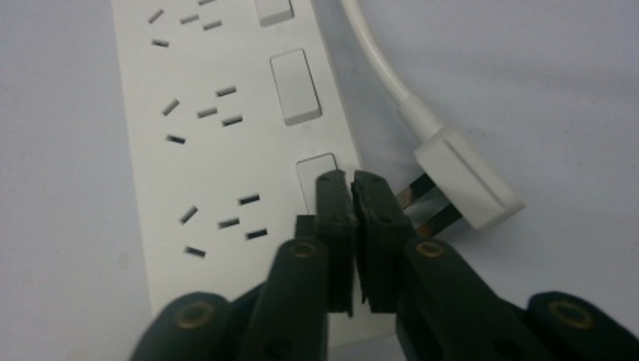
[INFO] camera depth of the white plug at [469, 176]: 101 mm
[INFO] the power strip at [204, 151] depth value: 124 mm
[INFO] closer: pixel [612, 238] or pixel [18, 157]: pixel [612, 238]
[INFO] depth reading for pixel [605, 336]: 50 mm
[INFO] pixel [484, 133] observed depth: 138 mm
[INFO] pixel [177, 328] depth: 54 mm
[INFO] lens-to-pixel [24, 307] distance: 146 mm
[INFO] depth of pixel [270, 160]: 120 mm
